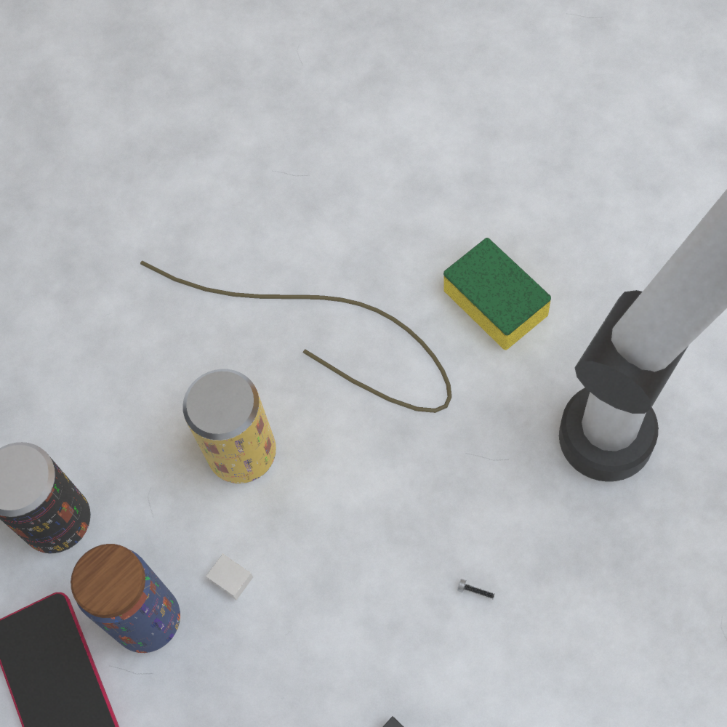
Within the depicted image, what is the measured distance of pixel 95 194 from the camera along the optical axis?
1.277 meters

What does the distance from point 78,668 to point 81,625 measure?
0.040 metres

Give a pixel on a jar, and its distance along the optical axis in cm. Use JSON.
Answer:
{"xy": [125, 597], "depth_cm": 94.5}

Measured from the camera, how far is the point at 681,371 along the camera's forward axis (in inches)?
45.35

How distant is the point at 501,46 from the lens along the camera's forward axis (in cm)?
132.4

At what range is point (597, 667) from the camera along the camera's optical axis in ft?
3.422

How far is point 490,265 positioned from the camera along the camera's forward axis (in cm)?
116.8

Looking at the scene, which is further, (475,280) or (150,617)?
(475,280)

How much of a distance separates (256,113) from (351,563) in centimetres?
50.9

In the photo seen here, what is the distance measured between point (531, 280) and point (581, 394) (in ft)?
0.405

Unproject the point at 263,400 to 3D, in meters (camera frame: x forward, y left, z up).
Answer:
(1.167, 0.096, -0.035)

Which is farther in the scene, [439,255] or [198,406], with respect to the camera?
[439,255]

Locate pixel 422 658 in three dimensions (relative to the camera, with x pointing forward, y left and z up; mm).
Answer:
(1056, -52, -257)

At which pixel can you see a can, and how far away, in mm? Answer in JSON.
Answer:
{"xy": [230, 425], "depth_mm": 1026}

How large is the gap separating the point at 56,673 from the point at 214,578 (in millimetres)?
159

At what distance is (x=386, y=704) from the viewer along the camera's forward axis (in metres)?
1.041

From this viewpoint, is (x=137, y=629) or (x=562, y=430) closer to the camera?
(x=137, y=629)

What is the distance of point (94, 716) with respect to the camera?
3.427ft

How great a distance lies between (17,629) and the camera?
42.54 inches
